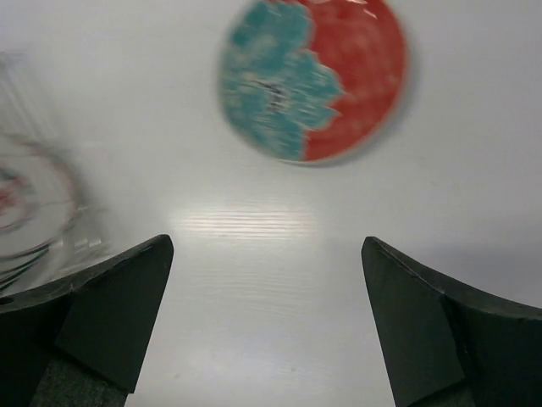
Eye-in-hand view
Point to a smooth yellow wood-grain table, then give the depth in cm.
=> not in the image
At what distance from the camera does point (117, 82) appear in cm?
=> 43.3 centimetres
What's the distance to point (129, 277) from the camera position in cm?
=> 10.9 centimetres
